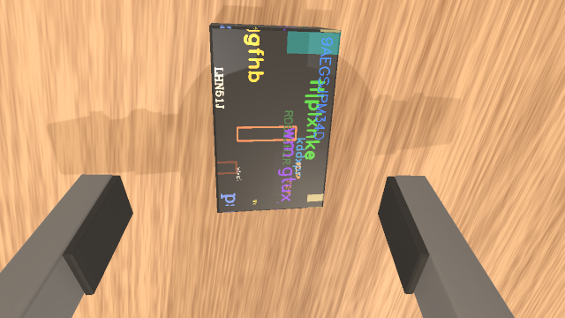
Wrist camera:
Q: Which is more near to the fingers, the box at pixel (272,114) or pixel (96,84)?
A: The box
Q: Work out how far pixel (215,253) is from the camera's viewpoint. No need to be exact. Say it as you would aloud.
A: Sixteen centimetres
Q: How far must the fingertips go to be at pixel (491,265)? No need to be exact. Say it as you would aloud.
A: Seventeen centimetres
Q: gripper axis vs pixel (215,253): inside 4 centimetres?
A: No
